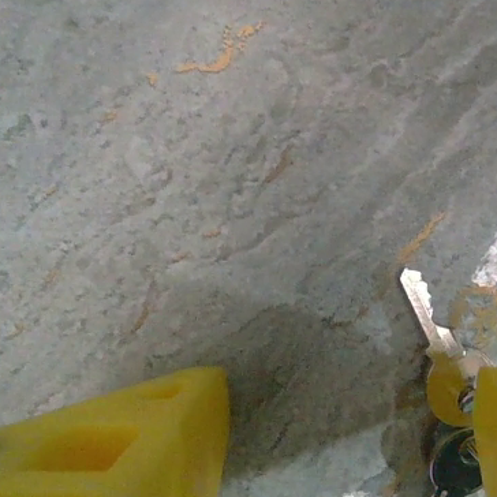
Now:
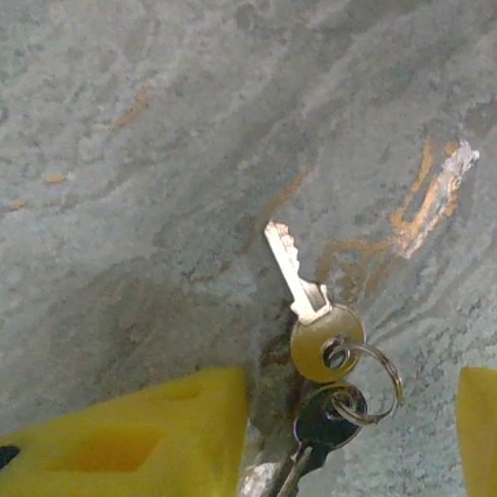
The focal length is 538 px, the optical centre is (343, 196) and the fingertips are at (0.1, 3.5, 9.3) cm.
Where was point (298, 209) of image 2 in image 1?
[430, 256]
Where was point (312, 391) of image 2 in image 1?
[447, 435]
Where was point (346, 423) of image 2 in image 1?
[479, 468]
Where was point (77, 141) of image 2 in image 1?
[229, 198]
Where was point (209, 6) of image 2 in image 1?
[346, 68]
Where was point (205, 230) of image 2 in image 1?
[344, 277]
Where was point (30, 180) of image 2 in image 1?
[190, 234]
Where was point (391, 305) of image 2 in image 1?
out of view
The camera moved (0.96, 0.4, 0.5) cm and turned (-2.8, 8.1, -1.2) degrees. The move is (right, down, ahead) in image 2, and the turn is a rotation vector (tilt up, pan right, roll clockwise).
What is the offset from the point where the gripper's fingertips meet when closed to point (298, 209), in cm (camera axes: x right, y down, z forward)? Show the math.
Same point in image 1: (430, 256)
Lens distortion: small
Corrected for the turn = (430, 256) rotated by (2.8, -8.1, 1.2) degrees = (352, 230)
Parallax in x = 352 - 298 = 54 px
Pixels from centre = 352 - 343 = 9 px
Depth = (focal length * move right - pixels from centre * move ahead) / parallax = (538 * 0.96 - 9 * 0.5) / 54 = (516.48 - 4.5) / 54 = 511.98 / 54 = 9.5 cm
Right of the camera = (x - centre x) * depth / focal length = (298 - 343) * 9.5 / 538 = -0.8 cm
Down from the camera = (y - centre y) * depth / focal length = (209 - 196) * 9.5 / 538 = 0.2 cm
Offset = (right, down, depth) - fingertips = (-0.8, 0.2, 9.5) - (0.1, 3.5, 9.3) = (-0.9, -3.3, 0.2) cm
Between the fingers? no
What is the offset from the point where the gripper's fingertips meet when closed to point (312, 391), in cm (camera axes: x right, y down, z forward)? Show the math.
Same point in image 1: (447, 435)
Lens distortion: small
Corrected for the turn = (447, 435) rotated by (2.8, -8.1, 1.2) degrees = (364, 402)
Parallax in x = 364 - 312 = 52 px
Pixels from centre = 364 - 343 = 21 px
Depth = (focal length * move right - pixels from centre * move ahead) / parallax = (538 * 0.96 - 21 * 0.5) / 52 = (516.48 - 10.5) / 52 = 505.98 / 52 = 9.7 cm
Right of the camera = (x - centre x) * depth / focal length = (312 - 343) * 9.7 / 538 = -0.6 cm
Down from the camera = (y - centre y) * depth / focal length = (391 - 196) * 9.7 / 538 = 3.5 cm
Offset = (right, down, depth) - fingertips = (-0.6, 3.5, 9.7) - (0.1, 3.5, 9.3) = (-0.7, 0.0, 0.4) cm
Between the fingers? yes
